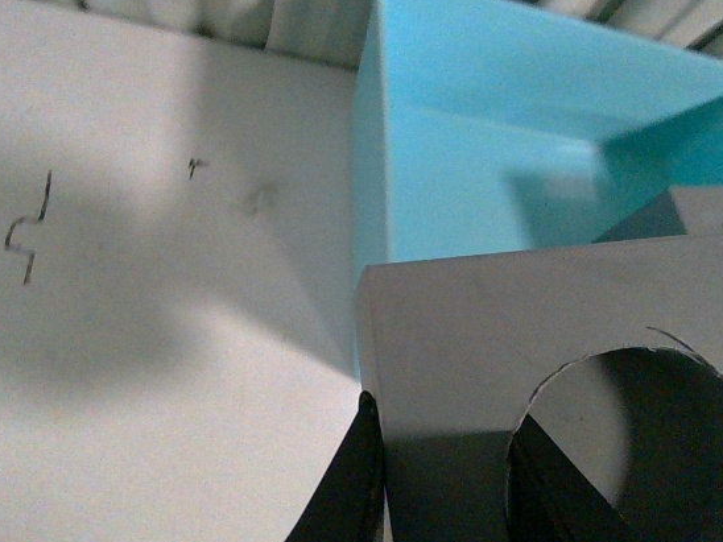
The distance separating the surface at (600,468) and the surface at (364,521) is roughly 2.3 inches.
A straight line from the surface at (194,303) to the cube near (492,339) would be 9.8 inches long.
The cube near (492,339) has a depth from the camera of 3.5 inches.
